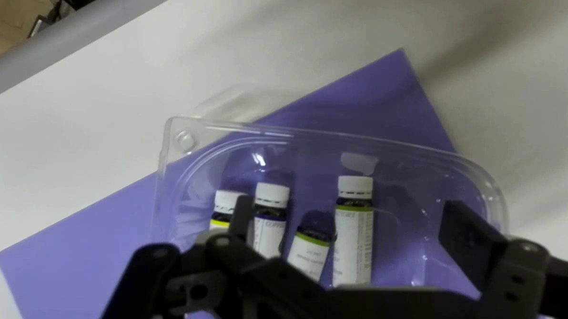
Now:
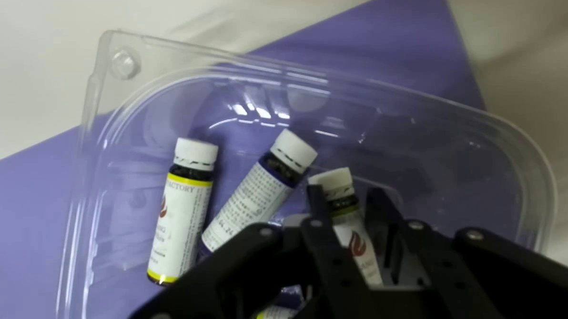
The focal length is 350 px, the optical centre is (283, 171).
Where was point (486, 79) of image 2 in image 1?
[451, 120]
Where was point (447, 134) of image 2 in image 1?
[428, 165]
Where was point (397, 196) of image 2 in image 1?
[396, 217]
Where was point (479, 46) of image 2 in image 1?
[442, 97]
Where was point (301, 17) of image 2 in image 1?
[306, 85]
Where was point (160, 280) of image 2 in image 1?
hidden
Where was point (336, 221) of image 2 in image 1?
moved
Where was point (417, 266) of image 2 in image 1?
on the gripper
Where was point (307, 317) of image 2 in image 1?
on the gripper
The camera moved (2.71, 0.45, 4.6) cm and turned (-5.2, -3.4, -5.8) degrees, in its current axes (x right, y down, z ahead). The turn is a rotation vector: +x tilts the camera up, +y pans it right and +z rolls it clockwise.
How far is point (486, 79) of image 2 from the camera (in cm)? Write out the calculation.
Match in image 1: (451, 120)
Lens distortion: small
Corrected for the turn = (451, 120) rotated by (5.2, 3.4, 5.8) degrees = (486, 104)
Disparity in y = 104 − 79 = 25 px
Pixels from centre = 104 − 171 = -67 px
Depth = (focal length × move down − pixels from centre × move ahead) / disparity = (350 × 0.45 − (-67) × 4.6) / 25 = (157.5 − (-308.2)) / 25 = 465.7 / 25 = 18.6 cm
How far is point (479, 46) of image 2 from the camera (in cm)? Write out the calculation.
Match in image 1: (442, 97)
Lens distortion: small
Corrected for the turn = (442, 97) rotated by (5.2, 3.4, 5.8) degrees = (480, 79)
Disparity in y = 79 − 46 = 33 px
Pixels from centre = 79 − 171 = -92 px
Depth = (focal length × move down − pixels from centre × move ahead) / disparity = (350 × 0.45 − (-92) × 4.6) / 33 = (157.5 − (-423.2)) / 33 = 580.7 / 33 = 17.6 cm
